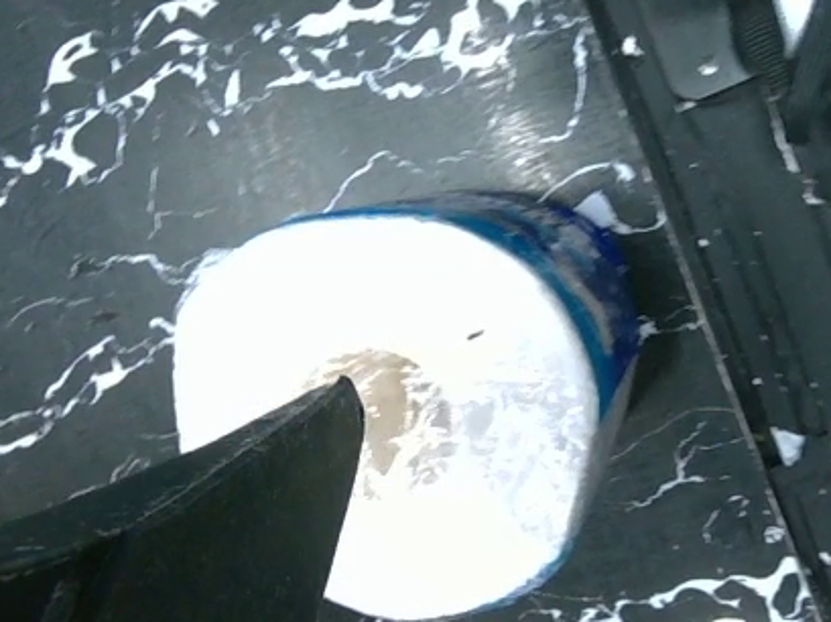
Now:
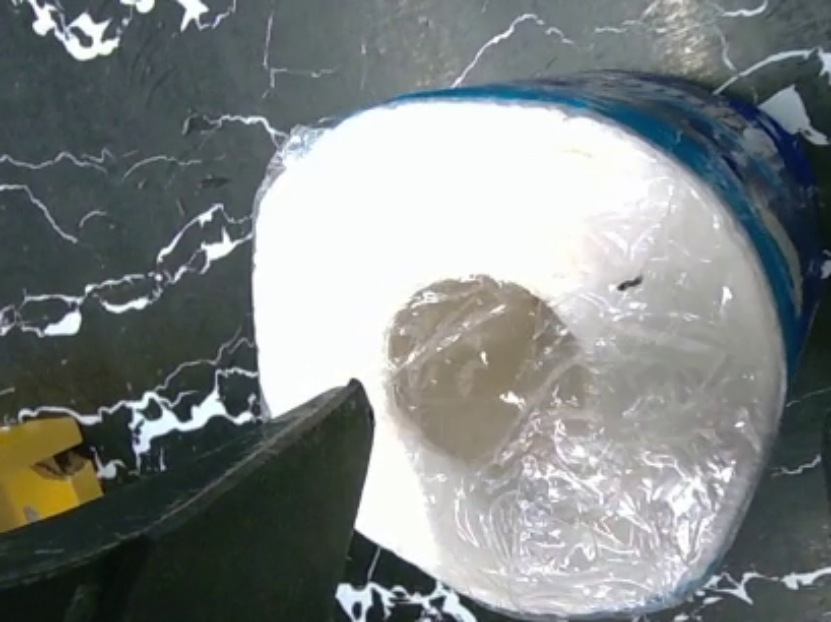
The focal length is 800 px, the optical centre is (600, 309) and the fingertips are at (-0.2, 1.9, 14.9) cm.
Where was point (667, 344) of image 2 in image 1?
[507, 378]
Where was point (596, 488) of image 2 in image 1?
[469, 496]
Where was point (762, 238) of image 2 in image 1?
[568, 296]
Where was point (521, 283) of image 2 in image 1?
[391, 350]
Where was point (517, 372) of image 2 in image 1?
[397, 417]
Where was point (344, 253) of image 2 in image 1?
[256, 342]
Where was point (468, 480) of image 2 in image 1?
[370, 505]
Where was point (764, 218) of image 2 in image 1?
[571, 283]
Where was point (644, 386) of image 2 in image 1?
[494, 411]
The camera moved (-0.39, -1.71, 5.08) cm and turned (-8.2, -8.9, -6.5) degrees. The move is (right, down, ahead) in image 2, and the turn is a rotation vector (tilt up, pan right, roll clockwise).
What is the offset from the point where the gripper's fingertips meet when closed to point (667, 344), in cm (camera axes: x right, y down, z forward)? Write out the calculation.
In image 1: (507, 378)
Lens distortion: small
With the camera's turn undone = (507, 378) rotated by (8.2, 8.9, 6.5) degrees = (631, 259)
Disparity in y = 259 - 344 = -85 px
Pixels from centre = 259 - 309 = -50 px
Depth = (focal length * move down - pixels from centre * move ahead) / disparity = (800 * (-1.71) - (-50) * 5.08) / (-85) = (-1368 - (-254)) / (-85) = -1114 / (-85) = 13.1 cm
Right of the camera = (x - centre x) * depth / focal length = (667 - 600) * 13.1 / 800 = 1.1 cm
Down from the camera = (y - centre y) * depth / focal length = (344 - 309) * 13.1 / 800 = 0.6 cm
From the fingertips = (right, down, depth) - fingertips = (1.1, 0.6, 13.1) - (-0.2, 1.9, 14.9) = (1.3, -1.3, -1.8) cm
Would closing now pinch that exact spot? no
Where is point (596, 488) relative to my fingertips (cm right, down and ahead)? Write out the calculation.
In image 1: (469, 496)
Lens distortion: small
With the camera's turn undone = (469, 496) rotated by (8.2, 8.9, 6.5) degrees = (583, 368)
Disparity in y = 368 - 488 = -120 px
Pixels from centre = 368 - 309 = 59 px
Depth = (focal length * move down - pixels from centre * move ahead) / disparity = (800 * (-1.71) - 59 * 5.08) / (-120) = (-1368 - 299.72) / (-120) = -1667.72 / (-120) = 13.9 cm
Right of the camera = (x - centre x) * depth / focal length = (596 - 600) * 13.9 / 800 = -0.1 cm
Down from the camera = (y - centre y) * depth / focal length = (488 - 309) * 13.9 / 800 = 3.1 cm
From the fingertips = (right, down, depth) - fingertips = (-0.1, 3.1, 13.9) - (-0.2, 1.9, 14.9) = (0.1, 1.2, -1.0) cm
Would closing now pinch that exact spot? yes
